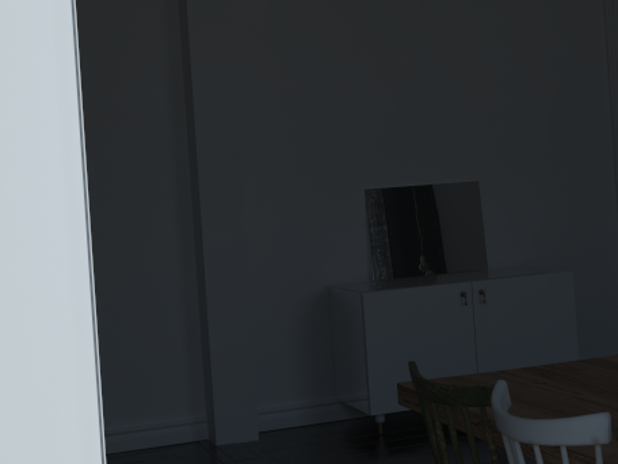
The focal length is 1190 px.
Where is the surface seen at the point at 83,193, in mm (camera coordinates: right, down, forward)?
(-55, -10, 297)

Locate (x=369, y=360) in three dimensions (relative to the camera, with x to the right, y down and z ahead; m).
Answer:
(0.30, 0.64, 6.00)

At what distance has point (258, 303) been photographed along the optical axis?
6401mm

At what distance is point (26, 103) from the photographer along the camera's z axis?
29 centimetres

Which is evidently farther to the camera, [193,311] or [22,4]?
[193,311]

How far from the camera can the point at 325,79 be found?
6485 millimetres

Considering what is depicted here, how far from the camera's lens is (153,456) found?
604cm

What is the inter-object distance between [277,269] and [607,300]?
6.73 feet

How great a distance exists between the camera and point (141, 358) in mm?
6224

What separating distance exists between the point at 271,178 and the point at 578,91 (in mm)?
1951

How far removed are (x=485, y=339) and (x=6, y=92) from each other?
602 centimetres

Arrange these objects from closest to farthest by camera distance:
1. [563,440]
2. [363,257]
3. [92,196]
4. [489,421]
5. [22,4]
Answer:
[22,4] → [563,440] → [489,421] → [92,196] → [363,257]

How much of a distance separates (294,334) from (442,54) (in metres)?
1.77

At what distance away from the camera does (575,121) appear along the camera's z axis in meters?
6.96

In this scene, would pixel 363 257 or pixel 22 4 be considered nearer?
pixel 22 4

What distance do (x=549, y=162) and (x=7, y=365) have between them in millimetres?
6797

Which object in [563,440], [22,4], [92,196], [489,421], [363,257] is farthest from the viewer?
[363,257]

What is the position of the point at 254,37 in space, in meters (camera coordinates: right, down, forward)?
(-0.29, -1.04, 6.36)

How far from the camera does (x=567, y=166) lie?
695 cm

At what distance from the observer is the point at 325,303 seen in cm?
652

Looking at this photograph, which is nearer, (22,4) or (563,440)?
(22,4)

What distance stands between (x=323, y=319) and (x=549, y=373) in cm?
310

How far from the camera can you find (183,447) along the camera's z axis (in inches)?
244
